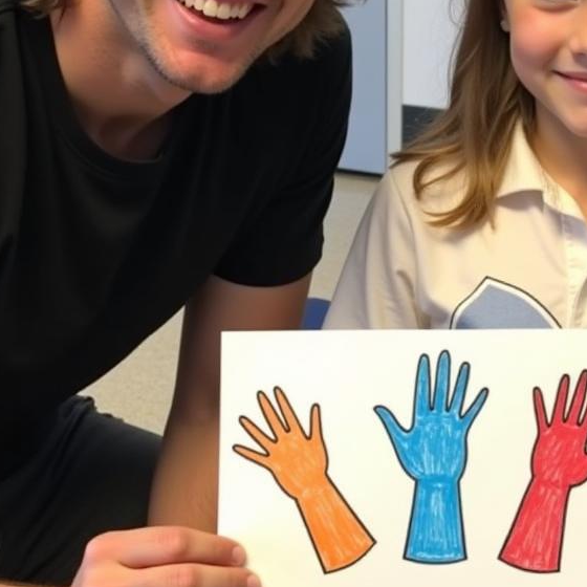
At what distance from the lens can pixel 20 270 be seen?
1046 millimetres

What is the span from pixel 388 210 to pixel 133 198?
24 centimetres

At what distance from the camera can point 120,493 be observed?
4.36 feet

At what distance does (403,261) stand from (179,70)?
261 millimetres

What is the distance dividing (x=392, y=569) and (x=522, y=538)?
100mm

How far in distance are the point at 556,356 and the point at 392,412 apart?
129mm

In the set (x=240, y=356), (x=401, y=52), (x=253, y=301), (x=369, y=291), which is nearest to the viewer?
(x=240, y=356)

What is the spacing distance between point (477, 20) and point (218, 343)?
46 cm

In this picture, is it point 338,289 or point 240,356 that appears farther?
point 338,289

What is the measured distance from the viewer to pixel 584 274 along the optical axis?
3.15 feet

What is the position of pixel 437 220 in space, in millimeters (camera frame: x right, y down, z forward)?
(128, -64, 998)

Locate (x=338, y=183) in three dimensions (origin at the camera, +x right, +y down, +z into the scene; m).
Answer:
(0.15, -0.37, 3.80)

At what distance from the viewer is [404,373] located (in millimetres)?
852

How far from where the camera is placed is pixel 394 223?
3.39 ft

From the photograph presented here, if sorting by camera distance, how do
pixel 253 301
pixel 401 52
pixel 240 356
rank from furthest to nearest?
1. pixel 401 52
2. pixel 253 301
3. pixel 240 356

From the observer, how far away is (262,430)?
0.86 m

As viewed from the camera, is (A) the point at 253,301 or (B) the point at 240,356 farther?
(A) the point at 253,301

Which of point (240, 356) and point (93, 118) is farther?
point (93, 118)

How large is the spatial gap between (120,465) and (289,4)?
2.00ft

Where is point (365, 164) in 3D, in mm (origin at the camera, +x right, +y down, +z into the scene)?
(246, -443, 3862)

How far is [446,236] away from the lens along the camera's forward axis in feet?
3.29

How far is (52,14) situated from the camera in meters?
1.04

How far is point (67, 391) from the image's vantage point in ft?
3.99
